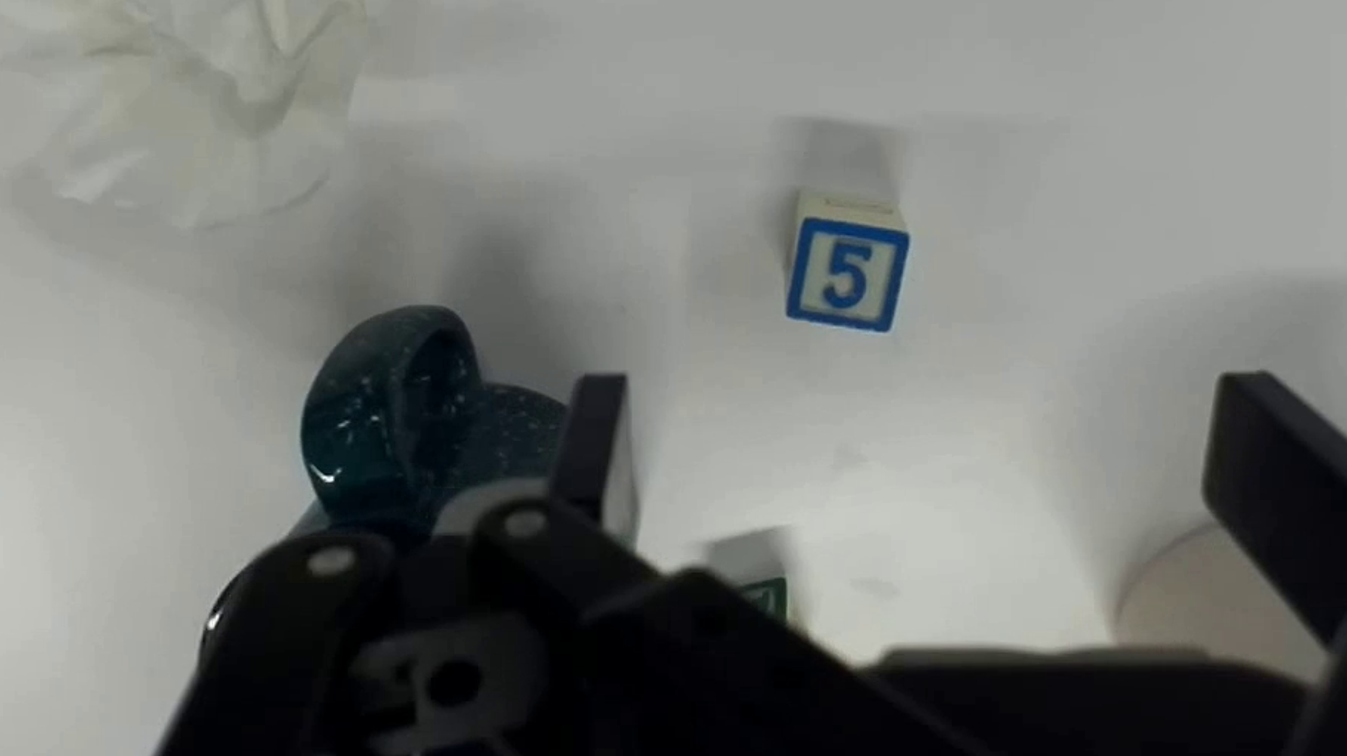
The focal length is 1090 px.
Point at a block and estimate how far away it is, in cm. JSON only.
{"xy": [850, 231], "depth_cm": 29.9}
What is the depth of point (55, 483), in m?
0.37
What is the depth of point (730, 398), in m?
0.34
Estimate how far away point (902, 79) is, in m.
0.31
